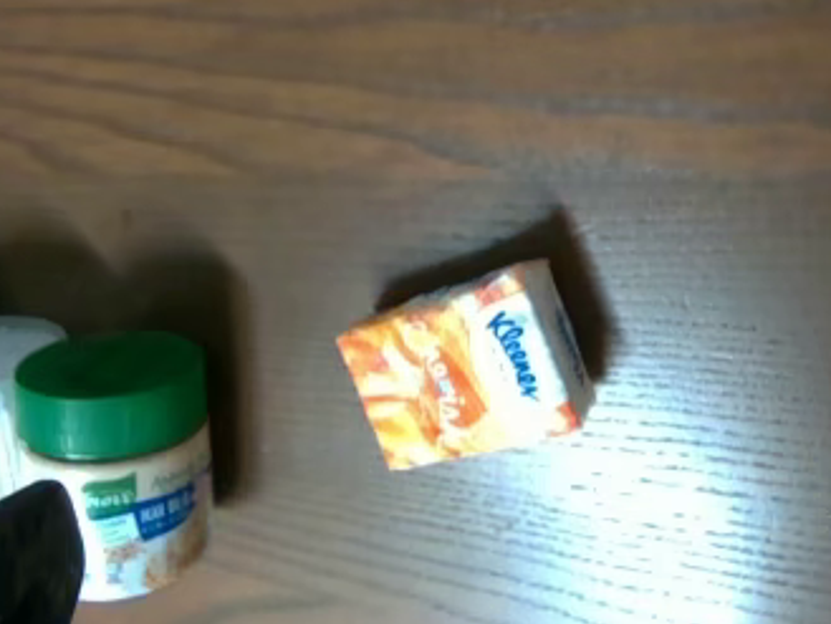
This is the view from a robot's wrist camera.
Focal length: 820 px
Where should a robot be, right or left of the green lid, to pull it away from the side edge of the picture it's nearest?
A) left
B) right
Answer:
B
Which is horizontally closer to the right edge of the image, the orange packet at column 466, row 365 or the green lid?
A) the green lid
B) the orange packet
Answer:
B
